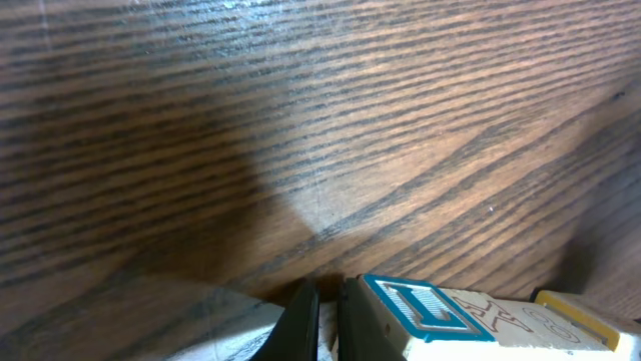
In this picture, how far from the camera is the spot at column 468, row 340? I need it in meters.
0.078 meters
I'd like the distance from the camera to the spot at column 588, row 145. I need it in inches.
4.9 inches
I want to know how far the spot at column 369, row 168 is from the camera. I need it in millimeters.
92 millimeters
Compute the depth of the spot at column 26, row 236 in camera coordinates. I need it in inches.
2.6 inches
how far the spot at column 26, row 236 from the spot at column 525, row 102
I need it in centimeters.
13.9 centimeters
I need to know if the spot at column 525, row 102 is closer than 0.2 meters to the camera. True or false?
True
